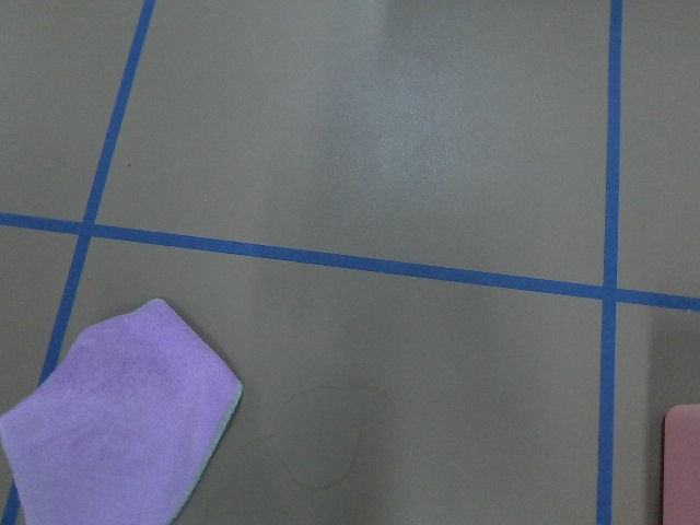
* **measured depth of the spot at pixel (54, 438):** 280 millimeters
* **the spot at pixel (258, 408) depth from viewpoint:** 358 millimeters
* **more distant of the spot at pixel (37, 181) / the spot at pixel (31, 430):** the spot at pixel (37, 181)
